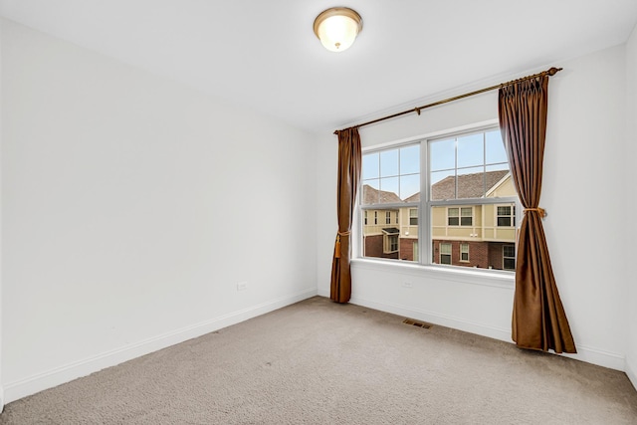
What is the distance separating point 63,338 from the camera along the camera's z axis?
211 cm

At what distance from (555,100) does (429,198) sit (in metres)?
1.45

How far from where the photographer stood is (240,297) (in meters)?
3.34

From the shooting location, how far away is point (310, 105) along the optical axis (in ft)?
11.1

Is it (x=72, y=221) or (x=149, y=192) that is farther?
(x=149, y=192)

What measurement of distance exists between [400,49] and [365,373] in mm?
2600

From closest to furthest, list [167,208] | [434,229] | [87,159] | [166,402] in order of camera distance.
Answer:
1. [166,402]
2. [87,159]
3. [167,208]
4. [434,229]

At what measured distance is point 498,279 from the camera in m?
2.78

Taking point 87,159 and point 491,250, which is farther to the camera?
point 491,250

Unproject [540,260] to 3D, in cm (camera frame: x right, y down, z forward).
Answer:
(192, 41, 245)

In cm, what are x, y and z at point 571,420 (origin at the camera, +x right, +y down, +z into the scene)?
(152, 125, 170)

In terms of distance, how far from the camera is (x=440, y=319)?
10.3 ft

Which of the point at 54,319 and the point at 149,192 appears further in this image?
the point at 149,192

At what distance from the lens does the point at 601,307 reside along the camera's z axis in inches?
90.5

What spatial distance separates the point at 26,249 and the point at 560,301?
415 cm

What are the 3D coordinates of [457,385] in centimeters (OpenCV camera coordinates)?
(100, 125, 205)

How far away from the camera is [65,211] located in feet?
6.98

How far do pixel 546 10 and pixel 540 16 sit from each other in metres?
0.05

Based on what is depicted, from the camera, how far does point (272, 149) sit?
3.77m

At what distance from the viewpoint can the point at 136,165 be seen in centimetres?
251

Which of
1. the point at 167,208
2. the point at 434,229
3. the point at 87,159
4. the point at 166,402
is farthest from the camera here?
the point at 434,229

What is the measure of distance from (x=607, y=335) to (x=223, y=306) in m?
3.49

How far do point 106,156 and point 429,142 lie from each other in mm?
3291
